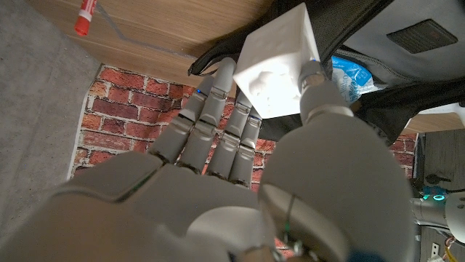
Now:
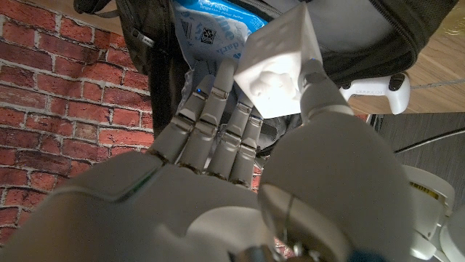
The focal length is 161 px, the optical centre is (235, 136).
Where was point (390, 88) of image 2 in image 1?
[461, 105]
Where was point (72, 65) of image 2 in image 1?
[151, 113]
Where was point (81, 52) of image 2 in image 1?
[158, 102]
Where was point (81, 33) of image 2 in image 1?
[159, 88]
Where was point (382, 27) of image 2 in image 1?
out of view
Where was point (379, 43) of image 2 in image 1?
out of view
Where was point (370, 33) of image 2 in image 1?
out of view
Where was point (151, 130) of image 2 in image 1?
hidden
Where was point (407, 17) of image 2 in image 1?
out of view
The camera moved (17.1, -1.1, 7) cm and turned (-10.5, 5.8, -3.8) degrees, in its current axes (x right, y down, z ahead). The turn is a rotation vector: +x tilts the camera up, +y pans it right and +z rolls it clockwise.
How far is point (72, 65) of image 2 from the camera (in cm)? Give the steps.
Same point in image 1: (151, 113)
Lens distortion: small, but non-square pixels can throw off triangulation
Estimated depth ≈ 63.4 cm
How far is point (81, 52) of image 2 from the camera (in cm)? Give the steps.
Same point in image 1: (158, 102)
Lens distortion: small, but non-square pixels can throw off triangulation
Estimated depth ≈ 63.4 cm
